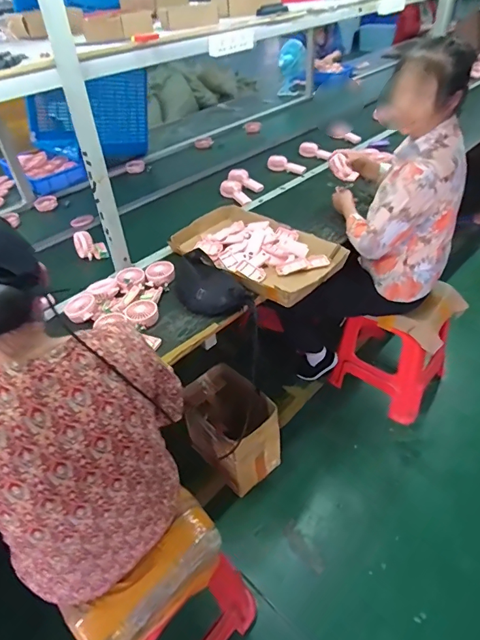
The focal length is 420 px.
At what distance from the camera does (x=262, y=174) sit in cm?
176.5

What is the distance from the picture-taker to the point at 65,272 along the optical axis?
54.75 inches

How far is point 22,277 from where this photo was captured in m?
0.603

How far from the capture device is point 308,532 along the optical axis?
1.425 m

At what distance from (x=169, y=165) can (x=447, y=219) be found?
1187 millimetres

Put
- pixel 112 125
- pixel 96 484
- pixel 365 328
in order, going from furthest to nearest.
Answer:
pixel 365 328 → pixel 112 125 → pixel 96 484

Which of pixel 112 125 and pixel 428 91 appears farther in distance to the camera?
pixel 112 125

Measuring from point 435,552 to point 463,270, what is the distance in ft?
4.443

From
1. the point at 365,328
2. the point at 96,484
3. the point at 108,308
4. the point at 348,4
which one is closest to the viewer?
the point at 96,484

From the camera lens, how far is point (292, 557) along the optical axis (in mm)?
1376

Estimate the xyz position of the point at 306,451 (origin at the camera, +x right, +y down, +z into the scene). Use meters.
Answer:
(0.251, 0.495, 1.621)

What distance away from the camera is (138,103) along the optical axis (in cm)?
174.4

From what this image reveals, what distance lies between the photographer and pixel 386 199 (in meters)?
1.166

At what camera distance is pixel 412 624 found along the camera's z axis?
121.0 cm

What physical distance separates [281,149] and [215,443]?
1.303 meters

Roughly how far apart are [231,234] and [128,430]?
82.5cm

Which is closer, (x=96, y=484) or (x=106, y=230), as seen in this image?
(x=96, y=484)

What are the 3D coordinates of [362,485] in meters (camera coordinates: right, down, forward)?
(0.421, 0.567, 1.481)

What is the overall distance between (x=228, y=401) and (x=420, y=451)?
71.1 centimetres

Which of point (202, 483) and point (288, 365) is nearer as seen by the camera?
point (202, 483)

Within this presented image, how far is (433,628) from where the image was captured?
3.913 ft

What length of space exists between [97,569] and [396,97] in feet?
4.073

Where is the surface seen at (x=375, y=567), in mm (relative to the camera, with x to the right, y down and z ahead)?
(410, 751, 1319)
